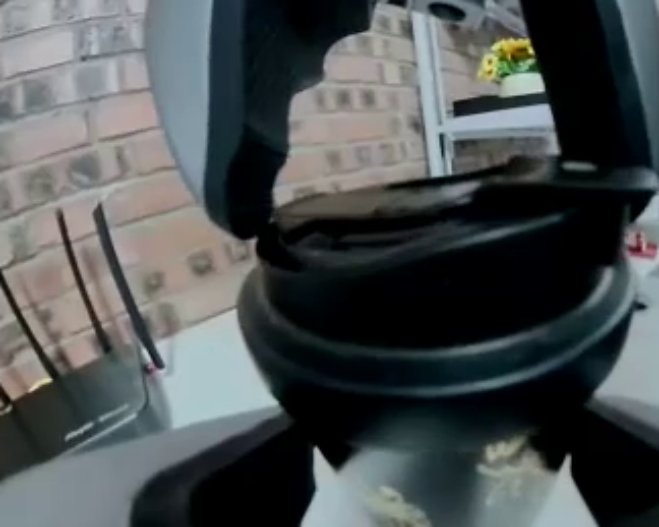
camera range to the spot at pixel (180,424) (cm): 29.7
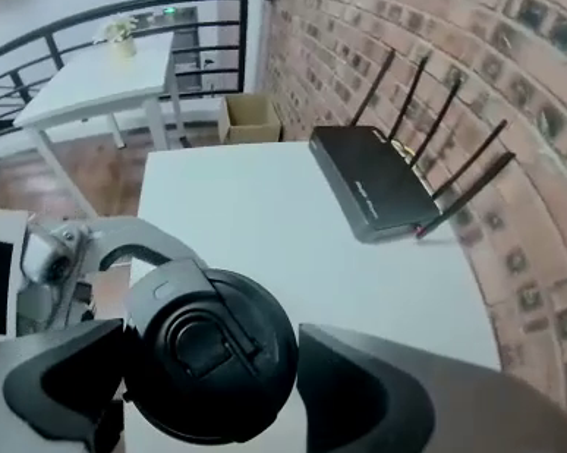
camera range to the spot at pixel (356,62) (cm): 60.9
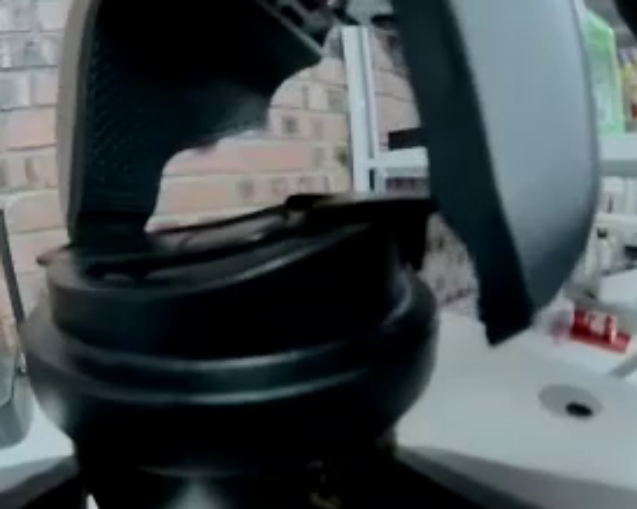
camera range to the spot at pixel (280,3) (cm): 11.7
